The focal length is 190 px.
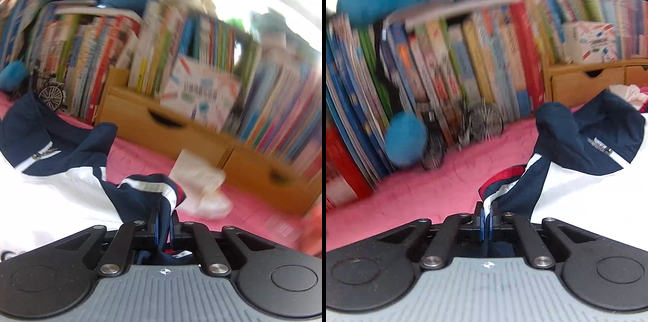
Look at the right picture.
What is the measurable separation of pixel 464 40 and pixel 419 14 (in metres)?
0.092

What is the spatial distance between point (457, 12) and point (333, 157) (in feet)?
1.001

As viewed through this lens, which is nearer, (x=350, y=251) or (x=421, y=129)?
(x=350, y=251)

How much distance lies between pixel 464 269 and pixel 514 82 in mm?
330

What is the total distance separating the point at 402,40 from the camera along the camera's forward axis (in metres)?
0.224

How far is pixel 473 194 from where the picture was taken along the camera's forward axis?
0.770ft

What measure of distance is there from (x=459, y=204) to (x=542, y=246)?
0.168 metres

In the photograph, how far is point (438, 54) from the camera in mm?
261

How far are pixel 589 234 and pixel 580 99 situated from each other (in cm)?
33.9

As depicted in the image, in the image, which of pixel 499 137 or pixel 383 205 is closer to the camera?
pixel 383 205

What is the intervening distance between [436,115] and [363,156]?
14.3 centimetres

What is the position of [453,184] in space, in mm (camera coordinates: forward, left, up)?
(258, 47, -32)

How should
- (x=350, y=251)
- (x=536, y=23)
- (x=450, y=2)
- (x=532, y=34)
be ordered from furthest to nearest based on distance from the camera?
1. (x=536, y=23)
2. (x=532, y=34)
3. (x=450, y=2)
4. (x=350, y=251)

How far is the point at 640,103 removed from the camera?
30.5cm

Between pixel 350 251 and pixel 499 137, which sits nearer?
pixel 350 251

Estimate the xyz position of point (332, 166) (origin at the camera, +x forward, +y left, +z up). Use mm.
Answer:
(234, 258, -9)

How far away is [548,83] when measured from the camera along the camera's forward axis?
310 mm

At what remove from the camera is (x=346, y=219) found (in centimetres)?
24.1

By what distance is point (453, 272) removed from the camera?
0.054 m

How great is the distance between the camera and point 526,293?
0.144 ft

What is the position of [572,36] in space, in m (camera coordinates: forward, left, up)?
(0.295, -0.176, 0.257)

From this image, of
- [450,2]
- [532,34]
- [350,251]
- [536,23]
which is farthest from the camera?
[536,23]

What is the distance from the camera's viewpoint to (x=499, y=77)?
317 millimetres
